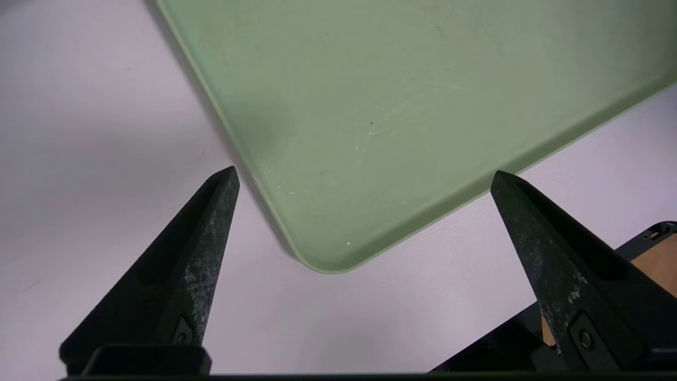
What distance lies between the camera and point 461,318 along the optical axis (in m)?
0.304

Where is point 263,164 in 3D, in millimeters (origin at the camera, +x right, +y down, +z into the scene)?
(-49, -18, 224)

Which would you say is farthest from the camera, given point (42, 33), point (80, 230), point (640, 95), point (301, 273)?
point (640, 95)

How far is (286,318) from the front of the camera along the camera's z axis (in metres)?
0.256

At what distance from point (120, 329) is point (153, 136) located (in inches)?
6.58

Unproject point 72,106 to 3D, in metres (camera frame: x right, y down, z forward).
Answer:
(-0.149, -0.049, 0.190)

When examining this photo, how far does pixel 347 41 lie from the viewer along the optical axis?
0.221 meters

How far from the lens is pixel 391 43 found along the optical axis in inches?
9.04

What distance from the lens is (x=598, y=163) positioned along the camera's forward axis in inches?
12.17

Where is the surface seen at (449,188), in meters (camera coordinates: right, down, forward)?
(0.087, -0.003, 0.268)

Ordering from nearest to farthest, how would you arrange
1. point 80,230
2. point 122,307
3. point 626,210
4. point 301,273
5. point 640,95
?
point 122,307 → point 80,230 → point 301,273 → point 640,95 → point 626,210

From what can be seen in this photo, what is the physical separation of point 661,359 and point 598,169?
311 mm

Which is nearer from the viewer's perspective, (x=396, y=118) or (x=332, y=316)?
(x=396, y=118)

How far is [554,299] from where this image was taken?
9.0 centimetres

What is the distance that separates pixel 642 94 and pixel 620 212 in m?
0.111

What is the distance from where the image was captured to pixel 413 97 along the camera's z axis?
242mm

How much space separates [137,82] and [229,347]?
0.619 feet

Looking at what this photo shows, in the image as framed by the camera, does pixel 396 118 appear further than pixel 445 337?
No

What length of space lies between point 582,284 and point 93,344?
0.337 ft

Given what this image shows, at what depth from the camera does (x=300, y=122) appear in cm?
22.4

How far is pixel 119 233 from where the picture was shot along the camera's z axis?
0.693 feet

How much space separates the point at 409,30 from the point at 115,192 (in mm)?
216

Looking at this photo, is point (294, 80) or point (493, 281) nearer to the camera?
point (294, 80)
